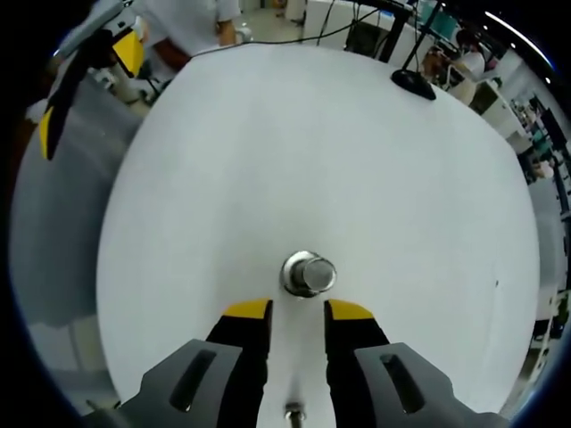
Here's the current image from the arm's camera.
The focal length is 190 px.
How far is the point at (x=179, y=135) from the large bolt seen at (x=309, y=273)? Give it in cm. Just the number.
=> 21.8
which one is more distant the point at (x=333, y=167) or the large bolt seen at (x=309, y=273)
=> point at (x=333, y=167)
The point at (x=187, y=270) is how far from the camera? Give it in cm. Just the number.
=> 14.4
